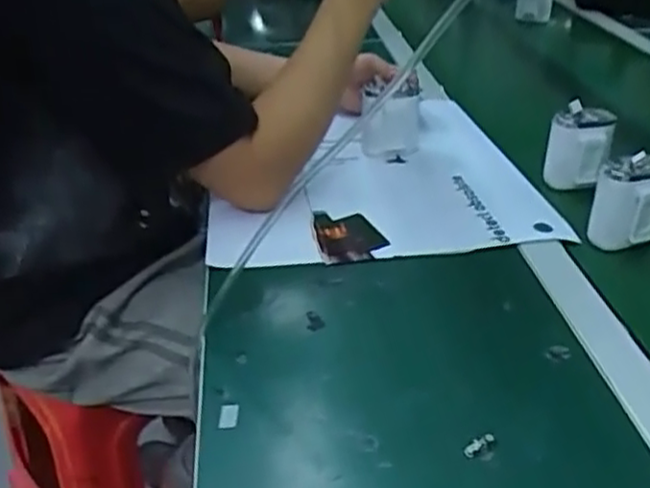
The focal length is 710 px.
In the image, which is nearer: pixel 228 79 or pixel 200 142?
pixel 228 79

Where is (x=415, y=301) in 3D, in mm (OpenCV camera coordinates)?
(76, 48, 594)

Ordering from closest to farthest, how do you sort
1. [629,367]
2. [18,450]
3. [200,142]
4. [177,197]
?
1. [629,367]
2. [200,142]
3. [177,197]
4. [18,450]

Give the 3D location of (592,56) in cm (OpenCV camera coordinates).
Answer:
(58.5, -41.0, 153.4)

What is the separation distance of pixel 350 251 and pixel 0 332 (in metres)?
0.43

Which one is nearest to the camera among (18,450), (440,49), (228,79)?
(228,79)

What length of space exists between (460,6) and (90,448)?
1210mm

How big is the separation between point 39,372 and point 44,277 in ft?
0.42

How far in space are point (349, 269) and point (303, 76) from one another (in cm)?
21.9

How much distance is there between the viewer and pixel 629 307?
634mm

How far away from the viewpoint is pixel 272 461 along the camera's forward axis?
46.6 cm

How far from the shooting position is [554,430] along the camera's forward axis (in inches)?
19.50

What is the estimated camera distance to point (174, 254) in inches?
34.44

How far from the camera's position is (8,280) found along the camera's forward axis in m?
0.77

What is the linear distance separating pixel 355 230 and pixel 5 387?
0.70 metres

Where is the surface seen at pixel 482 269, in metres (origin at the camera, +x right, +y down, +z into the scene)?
(0.140, 0.023, 0.626)

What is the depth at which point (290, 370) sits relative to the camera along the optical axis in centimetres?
53.1

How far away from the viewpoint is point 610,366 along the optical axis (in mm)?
524

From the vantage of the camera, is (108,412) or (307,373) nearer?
(307,373)

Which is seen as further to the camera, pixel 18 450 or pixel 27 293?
pixel 18 450

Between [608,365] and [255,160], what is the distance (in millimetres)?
393

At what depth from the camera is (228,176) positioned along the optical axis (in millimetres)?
719

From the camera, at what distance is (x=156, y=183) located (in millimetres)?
828
